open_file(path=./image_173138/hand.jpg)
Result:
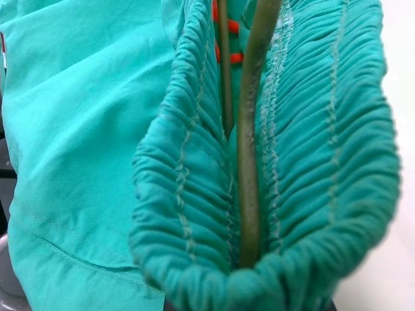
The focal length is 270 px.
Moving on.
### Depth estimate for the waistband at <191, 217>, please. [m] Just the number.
0.073

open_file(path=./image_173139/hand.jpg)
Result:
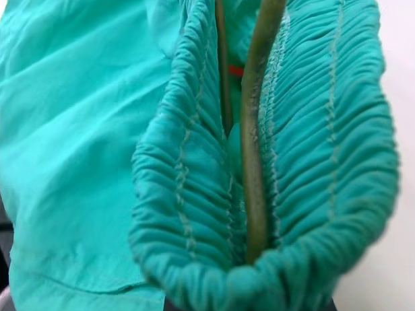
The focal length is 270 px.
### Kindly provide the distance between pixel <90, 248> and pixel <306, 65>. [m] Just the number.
0.129

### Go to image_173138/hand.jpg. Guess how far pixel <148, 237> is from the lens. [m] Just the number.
0.065

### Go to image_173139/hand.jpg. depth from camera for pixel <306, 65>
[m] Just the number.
0.094

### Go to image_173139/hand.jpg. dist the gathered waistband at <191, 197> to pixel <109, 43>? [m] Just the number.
0.143

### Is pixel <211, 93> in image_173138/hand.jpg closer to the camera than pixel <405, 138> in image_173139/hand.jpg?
Yep

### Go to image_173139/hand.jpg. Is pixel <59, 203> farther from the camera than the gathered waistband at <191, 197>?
Yep

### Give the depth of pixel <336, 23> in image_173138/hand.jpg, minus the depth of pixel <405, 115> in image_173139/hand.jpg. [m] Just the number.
-0.087

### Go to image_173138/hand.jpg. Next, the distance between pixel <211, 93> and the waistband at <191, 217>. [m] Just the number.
0.041

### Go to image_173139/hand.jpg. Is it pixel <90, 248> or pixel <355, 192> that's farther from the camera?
pixel <90, 248>

